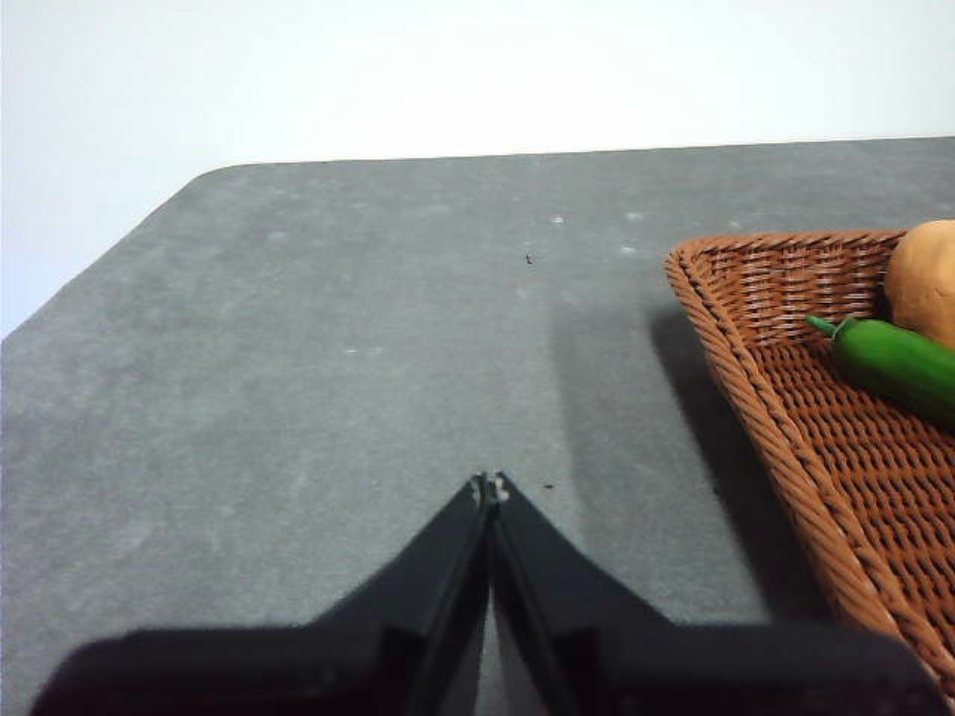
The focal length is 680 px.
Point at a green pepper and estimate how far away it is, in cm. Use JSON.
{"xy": [887, 358], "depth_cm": 31.7}
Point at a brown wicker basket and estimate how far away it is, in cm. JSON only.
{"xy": [863, 473], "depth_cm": 28.7}
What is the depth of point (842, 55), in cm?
68.6
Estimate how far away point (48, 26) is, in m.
0.65
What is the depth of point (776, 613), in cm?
24.6
